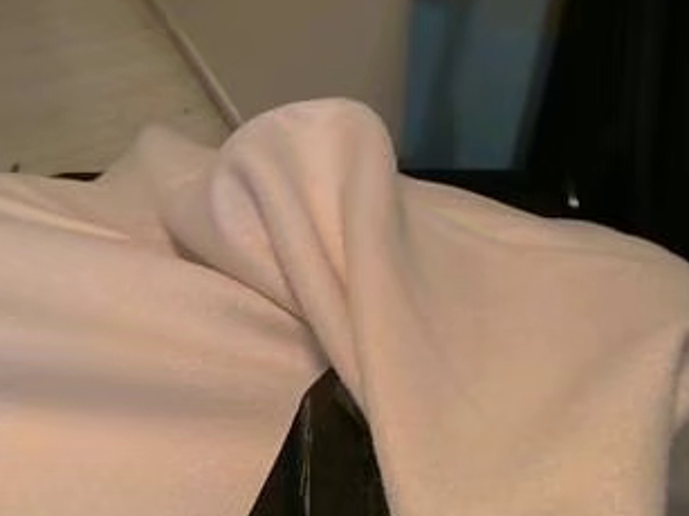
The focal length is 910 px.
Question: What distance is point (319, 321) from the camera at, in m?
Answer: 0.101m

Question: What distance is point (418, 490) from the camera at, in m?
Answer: 0.073m

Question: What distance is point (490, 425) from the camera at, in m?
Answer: 0.081m

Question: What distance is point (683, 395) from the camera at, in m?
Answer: 0.091m

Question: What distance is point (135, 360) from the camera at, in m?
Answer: 0.118m

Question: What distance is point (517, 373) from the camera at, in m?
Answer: 0.089m

